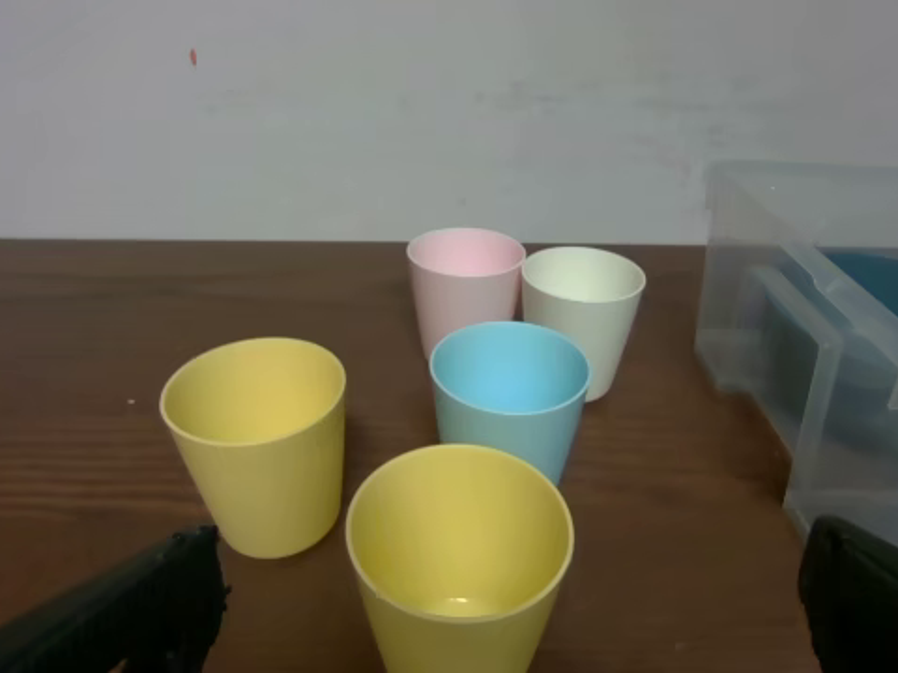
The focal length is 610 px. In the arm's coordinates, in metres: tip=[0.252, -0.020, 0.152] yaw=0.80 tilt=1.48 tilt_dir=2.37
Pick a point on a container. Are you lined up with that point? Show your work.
Container: pixel (897, 326)
Where the gripper would land, going straight down: below the picture
Gap right in the picture ≈ 0.163 m
Gap up in the picture ≈ 0.150 m
Picture right, in the arm's axes = (cos(yaw), sin(yaw)) = (cos(0.80), sin(0.80)) = (0.697, 0.717)
Picture up, in the arm's axes = (-sin(yaw), cos(yaw)) = (-0.717, 0.697)
Move = gap right · picture right + gap up · picture up = 0.163 · (0.697, 0.717) + 0.150 · (-0.717, 0.697) = (0.006, 0.221) m
Goal = tip + move = (0.252, -0.020) + (0.006, 0.221) = (0.258, 0.201) m
Length of the move = √(0.006² + 0.221²) = 0.221 m
Lined up (within 0.02 m)? 0.221 ≥ 0.02, so no
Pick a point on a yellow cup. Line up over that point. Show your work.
Yellow cup: pixel (253, 402)
Where the gripper would land, going straight down: below the picture
Gap right in the picture ≈ -0.113 m
Gap up in the picture ≈ 0.169 m
Picture right, in the arm's axes = (cos(yaw), sin(yaw)) = (cos(0.80), sin(0.80)) = (0.697, 0.717)
Picture up, in the arm's axes = (-sin(yaw), cos(yaw)) = (-0.717, 0.697)
Move = gap right · picture right + gap up · picture up = -0.113 · (0.697, 0.717) + 0.169 · (-0.717, 0.697) = (-0.200, 0.037) m
Goal = tip + move = (0.252, -0.020) + (-0.200, 0.037) = (0.052, 0.017) m
Length of the move = √((-0.200)² + 0.037²) = 0.203 m
Lined up before the move (within 0.02 m)? 0.203 ≥ 0.02, so no
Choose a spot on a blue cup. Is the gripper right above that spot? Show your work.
Blue cup: pixel (509, 371)
Where the gripper would land, going straight down: below the picture
Gap right in the picture ≈ 0.011 m
Gap up in the picture ≈ 0.203 m
Picture right, in the arm's axes = (cos(yaw), sin(yaw)) = (cos(0.80), sin(0.80)) = (0.697, 0.717)
Picture up, in the arm's axes = (-sin(yaw), cos(yaw)) = (-0.717, 0.697)
Move = gap right · picture right + gap up · picture up = 0.011 · (0.697, 0.717) + 0.203 · (-0.717, 0.697) = (-0.138, 0.149) m
Goal = tip + move = (0.252, -0.020) + (-0.138, 0.149) = (0.114, 0.129) m
Length of the move = √((-0.138)² + 0.149²) = 0.203 m
Lined up (within 0.02 m)? 0.203 ≥ 0.02, so no
